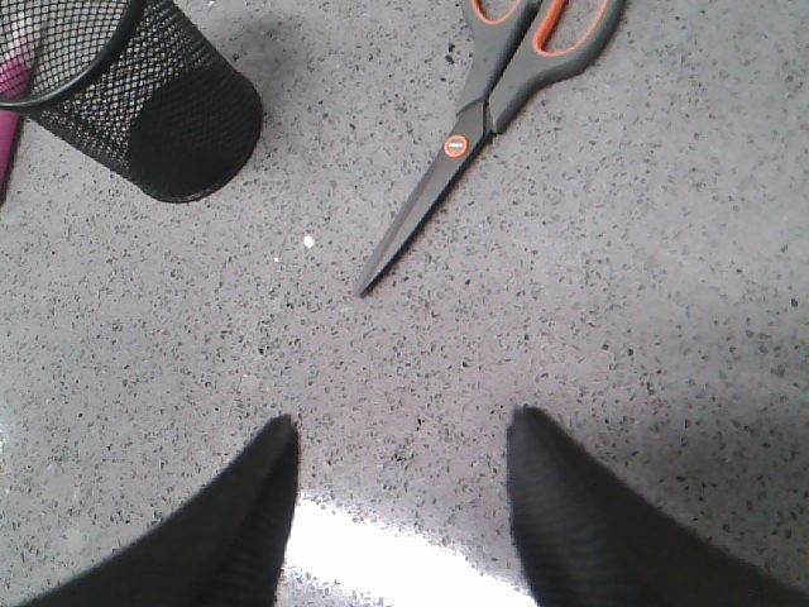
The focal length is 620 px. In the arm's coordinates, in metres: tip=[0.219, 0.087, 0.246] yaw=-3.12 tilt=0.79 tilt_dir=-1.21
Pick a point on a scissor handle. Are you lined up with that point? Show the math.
Scissor handle: pixel (535, 68)
Spot straight below the gripper: (526, 493)
Gap right in the image ≈ 0.025 m
Gap up in the image ≈ 0.176 m
Image right, in the arm's axes = (cos(yaw), sin(yaw)) = (cos(-3.12), sin(-3.12)) = (-1.000, -0.022)
Image up, in the arm's axes = (-sin(yaw), cos(yaw)) = (0.022, -1.000)
Move = gap right × image right + gap up × image up = 0.025 × (-1.000, -0.022) + 0.176 × (0.022, -1.000) = (-0.021, -0.177) m
Goal = tip + move = (0.219, 0.087) + (-0.021, -0.177) = (0.198, -0.090) m
Length of the move = √((-0.021)² + (-0.177)²) = 0.178 m
Lined up (within 0.02 m)? 0.178 ≥ 0.02, so no
